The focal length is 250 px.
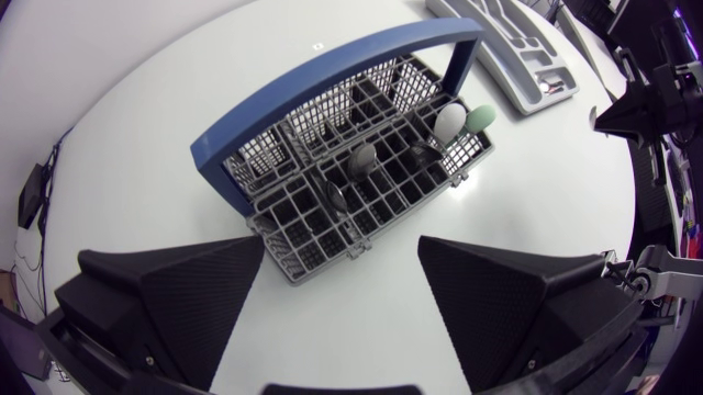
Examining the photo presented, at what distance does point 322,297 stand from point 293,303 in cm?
3.6

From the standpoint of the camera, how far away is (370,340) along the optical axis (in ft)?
0.831

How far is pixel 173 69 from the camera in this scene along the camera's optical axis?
404 millimetres

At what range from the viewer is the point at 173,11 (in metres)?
0.376

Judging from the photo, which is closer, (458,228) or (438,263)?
(438,263)

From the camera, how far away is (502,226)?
0.294 metres

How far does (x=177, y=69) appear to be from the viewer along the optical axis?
40.2 centimetres

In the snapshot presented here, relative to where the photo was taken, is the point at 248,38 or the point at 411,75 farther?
the point at 248,38

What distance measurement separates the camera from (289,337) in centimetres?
25.5

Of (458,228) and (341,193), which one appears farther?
(458,228)

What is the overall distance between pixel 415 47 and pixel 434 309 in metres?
0.286

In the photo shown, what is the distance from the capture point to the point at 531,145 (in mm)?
335

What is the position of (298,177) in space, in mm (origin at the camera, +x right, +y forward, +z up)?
(-33, 192, 1)

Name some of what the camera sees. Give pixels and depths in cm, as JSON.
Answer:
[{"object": "basket", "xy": [352, 188], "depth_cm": 19.0}]

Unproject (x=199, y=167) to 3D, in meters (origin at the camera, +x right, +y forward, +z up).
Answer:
(-0.068, 0.106, 0.006)

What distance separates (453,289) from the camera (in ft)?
0.250

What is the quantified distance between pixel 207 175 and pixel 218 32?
0.498 meters

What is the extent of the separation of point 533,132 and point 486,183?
16.6 centimetres
